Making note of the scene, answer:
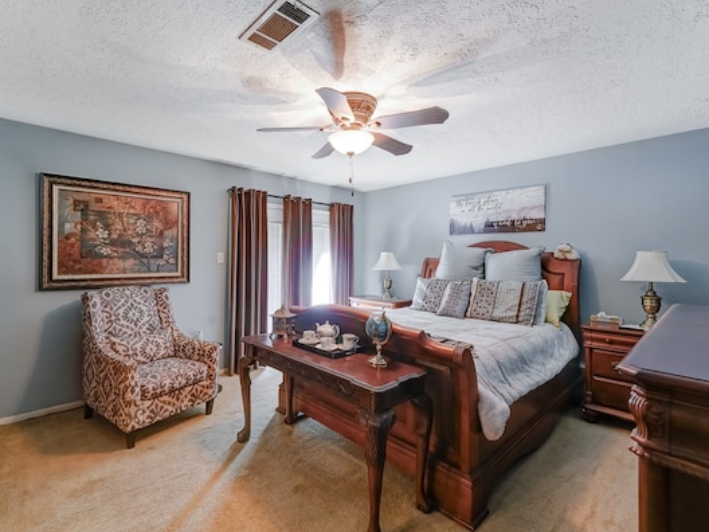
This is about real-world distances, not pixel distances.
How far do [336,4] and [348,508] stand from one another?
2419 millimetres

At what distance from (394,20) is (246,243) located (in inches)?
115

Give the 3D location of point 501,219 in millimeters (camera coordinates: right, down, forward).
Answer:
(1644, -526, 4159)

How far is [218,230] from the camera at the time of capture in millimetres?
3899

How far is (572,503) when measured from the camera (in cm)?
204

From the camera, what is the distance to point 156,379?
2.53 meters

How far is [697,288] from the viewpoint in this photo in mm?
3092

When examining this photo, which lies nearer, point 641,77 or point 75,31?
point 75,31

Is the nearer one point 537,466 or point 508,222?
point 537,466

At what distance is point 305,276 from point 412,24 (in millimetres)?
3421

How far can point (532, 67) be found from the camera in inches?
81.0

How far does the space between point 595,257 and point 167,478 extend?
3.97 metres

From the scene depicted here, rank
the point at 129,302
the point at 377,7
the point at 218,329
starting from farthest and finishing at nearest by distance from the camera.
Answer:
the point at 218,329 → the point at 129,302 → the point at 377,7

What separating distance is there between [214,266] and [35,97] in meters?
2.07

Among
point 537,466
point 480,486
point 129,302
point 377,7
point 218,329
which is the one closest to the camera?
point 377,7

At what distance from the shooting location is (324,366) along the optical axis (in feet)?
6.31

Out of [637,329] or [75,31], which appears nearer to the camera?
[75,31]

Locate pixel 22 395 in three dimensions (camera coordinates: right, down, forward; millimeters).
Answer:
(-2668, 1038, 2709)

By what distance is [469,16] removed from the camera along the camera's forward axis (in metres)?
1.62

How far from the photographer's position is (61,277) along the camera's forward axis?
2.86m

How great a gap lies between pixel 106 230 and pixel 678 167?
196 inches

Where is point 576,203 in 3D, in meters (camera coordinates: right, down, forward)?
(2.18, -0.62, 3.69)

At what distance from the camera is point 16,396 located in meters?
2.68
